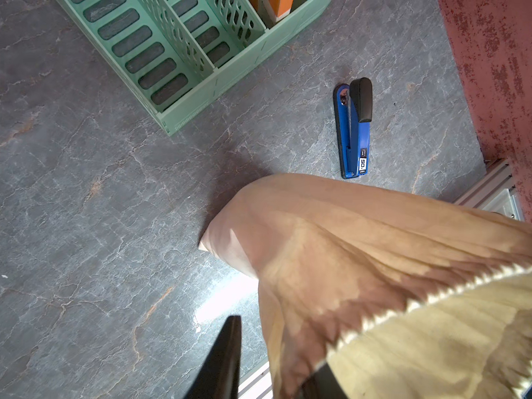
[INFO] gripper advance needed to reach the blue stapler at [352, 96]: 34 cm
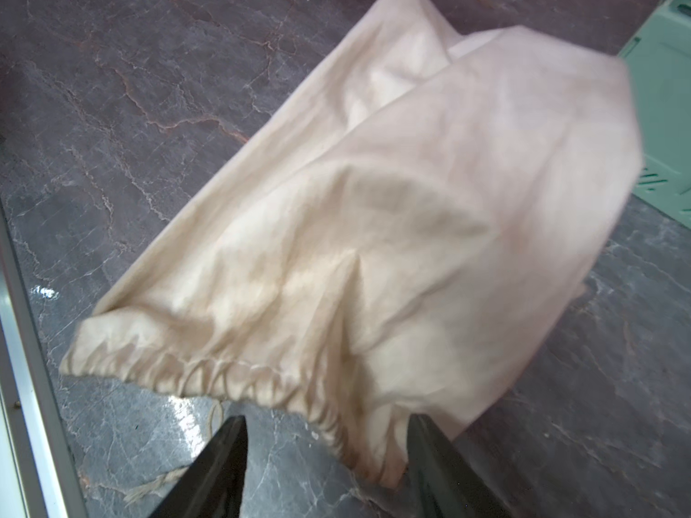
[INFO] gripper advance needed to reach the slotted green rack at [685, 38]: 13 cm
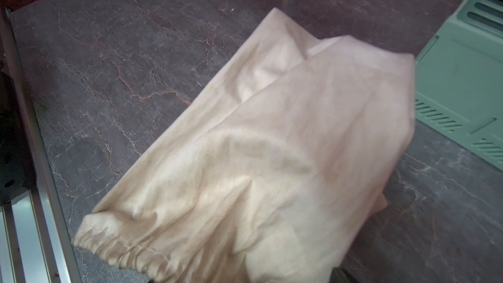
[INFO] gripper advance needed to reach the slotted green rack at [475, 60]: 12 cm
